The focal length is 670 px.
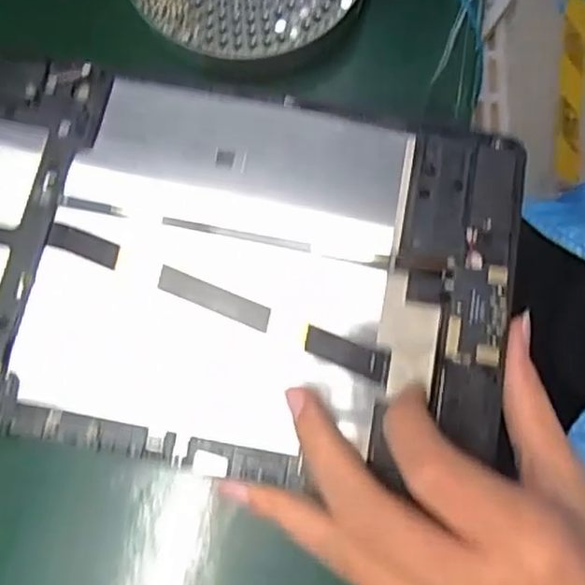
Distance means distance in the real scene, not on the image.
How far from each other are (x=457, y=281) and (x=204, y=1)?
0.174 metres

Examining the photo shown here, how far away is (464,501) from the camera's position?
210mm

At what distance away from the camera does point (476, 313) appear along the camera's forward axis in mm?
259

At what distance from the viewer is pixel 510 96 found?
103.2 centimetres

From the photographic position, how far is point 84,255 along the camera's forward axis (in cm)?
26.7

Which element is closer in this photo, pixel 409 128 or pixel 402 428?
pixel 402 428

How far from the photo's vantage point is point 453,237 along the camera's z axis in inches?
10.45

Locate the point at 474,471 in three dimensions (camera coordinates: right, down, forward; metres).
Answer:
(0.057, 0.054, 0.212)

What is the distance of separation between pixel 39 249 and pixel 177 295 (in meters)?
0.058

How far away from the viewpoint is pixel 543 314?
1.561ft

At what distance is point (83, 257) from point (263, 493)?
0.114 metres

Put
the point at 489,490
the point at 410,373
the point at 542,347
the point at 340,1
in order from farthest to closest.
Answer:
the point at 542,347 → the point at 340,1 → the point at 410,373 → the point at 489,490

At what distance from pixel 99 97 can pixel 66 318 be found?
92 mm

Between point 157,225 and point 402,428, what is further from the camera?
point 157,225

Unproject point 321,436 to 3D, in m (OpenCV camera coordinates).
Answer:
(0.010, 0.048, 0.236)

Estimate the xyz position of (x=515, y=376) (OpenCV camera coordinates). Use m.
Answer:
(0.087, 0.031, 0.262)

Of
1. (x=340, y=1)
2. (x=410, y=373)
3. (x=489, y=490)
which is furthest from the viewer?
(x=340, y=1)

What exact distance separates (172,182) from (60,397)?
0.092m

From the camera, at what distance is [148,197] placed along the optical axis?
0.269 m

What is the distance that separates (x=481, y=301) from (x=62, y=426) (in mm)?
164

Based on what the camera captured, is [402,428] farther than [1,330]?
No

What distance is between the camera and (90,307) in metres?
0.264

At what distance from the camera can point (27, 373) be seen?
259 millimetres
